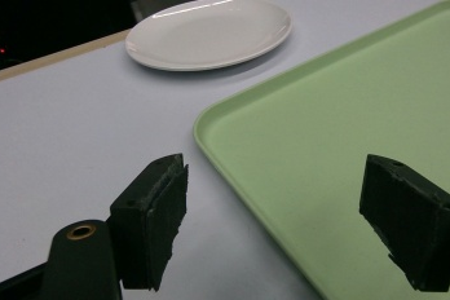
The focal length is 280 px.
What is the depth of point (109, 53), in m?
0.362
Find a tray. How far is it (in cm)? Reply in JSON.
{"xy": [407, 97], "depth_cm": 24.5}
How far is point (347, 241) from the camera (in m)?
0.163
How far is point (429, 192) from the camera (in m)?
0.074
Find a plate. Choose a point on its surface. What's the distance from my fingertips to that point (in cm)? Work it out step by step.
Where the fingertips would meet: pixel (273, 173), depth: about 11.4 cm
Plate: pixel (206, 35), depth: about 36.9 cm
Ahead = object depth - fingertip depth = 36.9 - 11.4 = 25.5 cm
Right of the fingertips: about -6.7 cm
Down from the fingertips: about -16.5 cm
Distance = sqrt(ahead^2 + right^2 + down^2) = sqrt(25.5^2 + (-6.7)^2 + (-16.5)^2) = 31.1 cm
